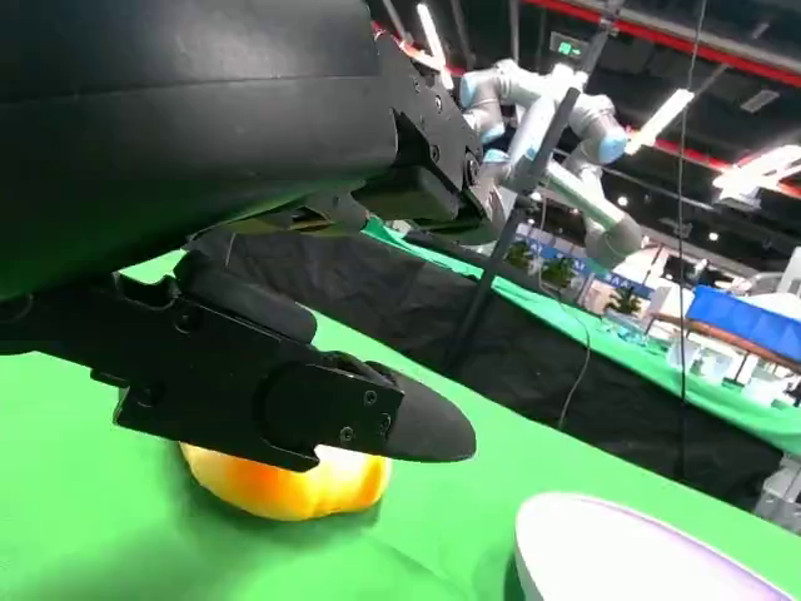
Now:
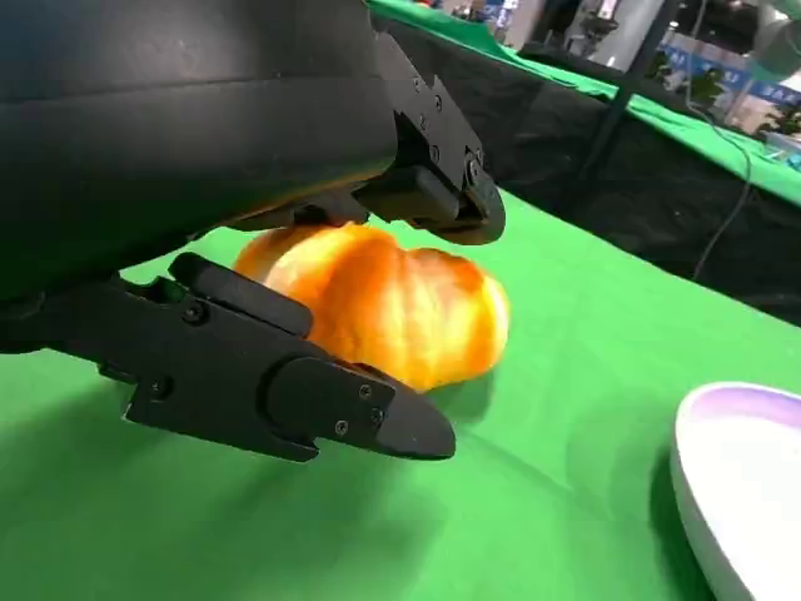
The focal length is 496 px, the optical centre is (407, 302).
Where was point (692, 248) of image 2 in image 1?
[555, 403]
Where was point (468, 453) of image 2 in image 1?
[366, 548]
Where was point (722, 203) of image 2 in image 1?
[572, 365]
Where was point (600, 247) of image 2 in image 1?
[471, 398]
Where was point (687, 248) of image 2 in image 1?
[551, 403]
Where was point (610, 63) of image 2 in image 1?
[479, 250]
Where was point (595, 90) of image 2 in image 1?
[465, 271]
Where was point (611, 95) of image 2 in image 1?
[478, 276]
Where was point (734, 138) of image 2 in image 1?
[575, 313]
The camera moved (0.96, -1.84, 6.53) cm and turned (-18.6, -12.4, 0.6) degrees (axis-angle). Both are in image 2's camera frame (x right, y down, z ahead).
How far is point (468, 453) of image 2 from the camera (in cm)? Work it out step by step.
Match in image 1: (366, 548)
Lens distortion: small
Without the rotation = (366, 548) rotated by (18.6, 12.4, -0.6) degrees = (475, 370)
Shift in y = 370 - 453 = -83 px
Pixels from centre = 370 - 302 = 68 px
Depth = (focal length * move down - pixels from centre * move ahead) / shift = (496 * (-1.84) - 68 * 6.53) / (-83) = (-912.64 - 444.04) / (-83) = -1356.68 / (-83) = 16.3 cm
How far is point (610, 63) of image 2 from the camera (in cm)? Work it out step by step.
Match in image 1: (479, 250)
Lens distortion: small
Without the rotation = (479, 250) rotated by (18.6, 12.4, -0.6) degrees = (607, 64)
Shift in x = 607 - 610 = -3 px, too small to triangulate
Depth ≈ 138.8 cm
